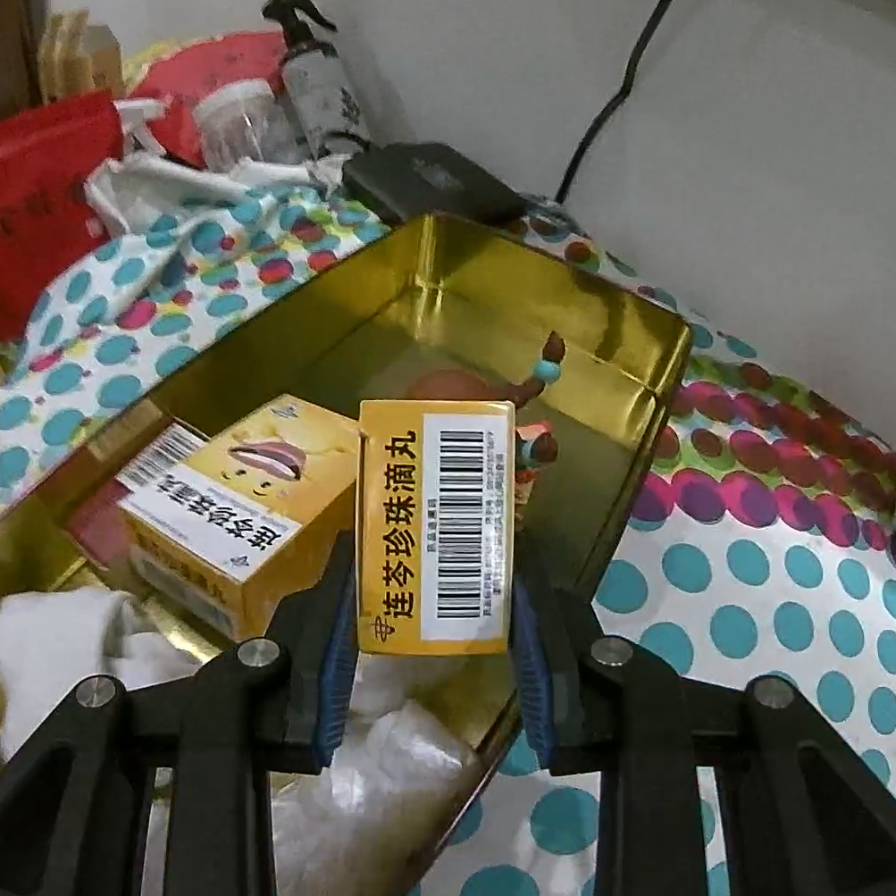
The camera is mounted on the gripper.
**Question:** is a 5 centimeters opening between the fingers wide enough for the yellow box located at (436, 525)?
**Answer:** Yes.

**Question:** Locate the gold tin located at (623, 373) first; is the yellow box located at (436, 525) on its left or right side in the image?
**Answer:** left

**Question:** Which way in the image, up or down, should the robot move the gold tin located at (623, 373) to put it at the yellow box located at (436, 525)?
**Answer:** down

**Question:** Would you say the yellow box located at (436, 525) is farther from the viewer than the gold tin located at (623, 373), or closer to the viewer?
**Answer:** closer

